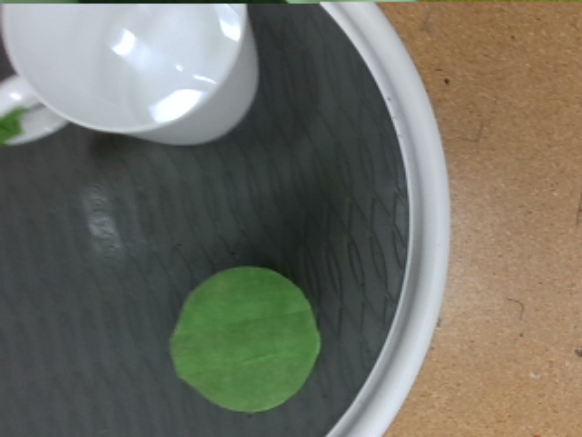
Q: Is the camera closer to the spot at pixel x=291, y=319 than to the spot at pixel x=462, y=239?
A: Yes
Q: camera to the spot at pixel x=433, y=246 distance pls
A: Somewhere near 234 mm.
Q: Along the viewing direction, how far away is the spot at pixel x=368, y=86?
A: The camera is 245 mm from the spot at pixel x=368, y=86.
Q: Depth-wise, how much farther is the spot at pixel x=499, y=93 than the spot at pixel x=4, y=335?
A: By about 175 mm.
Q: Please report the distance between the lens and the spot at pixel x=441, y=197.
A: About 234 mm.
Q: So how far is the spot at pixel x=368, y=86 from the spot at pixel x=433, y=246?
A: That's roughly 75 mm.
